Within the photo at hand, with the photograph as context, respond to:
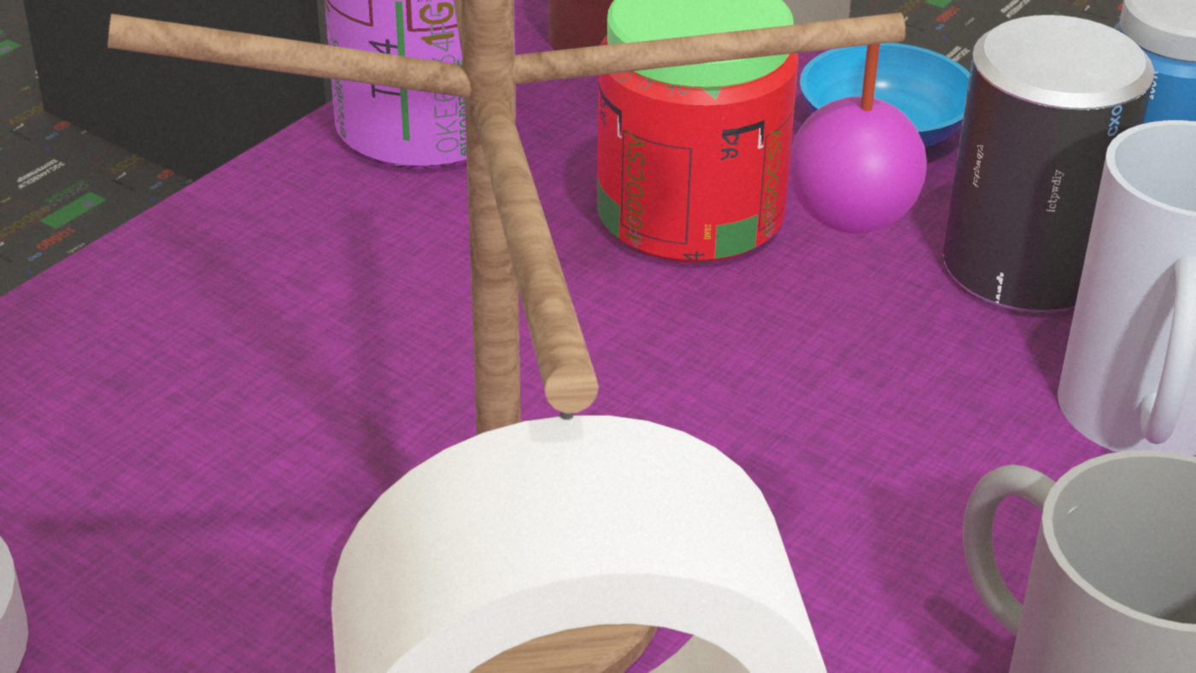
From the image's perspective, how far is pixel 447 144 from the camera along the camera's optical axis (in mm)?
904

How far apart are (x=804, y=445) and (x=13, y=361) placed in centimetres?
32.9

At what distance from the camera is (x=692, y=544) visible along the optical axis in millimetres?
382

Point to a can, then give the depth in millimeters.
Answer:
(1038, 155), 779 millimeters

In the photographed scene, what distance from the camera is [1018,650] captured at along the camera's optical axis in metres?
0.609

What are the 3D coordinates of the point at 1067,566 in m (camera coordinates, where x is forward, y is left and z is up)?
(0.566, -0.139, -0.068)

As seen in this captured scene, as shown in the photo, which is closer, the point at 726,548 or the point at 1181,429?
the point at 726,548

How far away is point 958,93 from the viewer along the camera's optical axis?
3.105ft

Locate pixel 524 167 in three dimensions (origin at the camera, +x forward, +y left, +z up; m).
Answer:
(0.502, 0.019, 0.044)

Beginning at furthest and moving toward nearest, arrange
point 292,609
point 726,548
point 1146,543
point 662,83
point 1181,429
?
point 662,83 > point 1181,429 > point 292,609 > point 1146,543 > point 726,548

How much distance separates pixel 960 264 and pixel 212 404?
32.6 cm

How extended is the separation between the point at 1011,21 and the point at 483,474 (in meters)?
0.489

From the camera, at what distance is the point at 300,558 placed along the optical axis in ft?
2.313

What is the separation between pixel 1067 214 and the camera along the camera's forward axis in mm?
794

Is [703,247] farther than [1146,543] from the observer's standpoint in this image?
Yes

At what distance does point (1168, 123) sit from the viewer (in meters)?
0.737

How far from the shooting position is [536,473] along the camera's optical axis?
1.284ft

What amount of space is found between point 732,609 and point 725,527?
20 mm

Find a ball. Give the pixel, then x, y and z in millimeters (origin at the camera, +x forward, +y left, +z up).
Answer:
[857, 166], at (577, -78, 52)
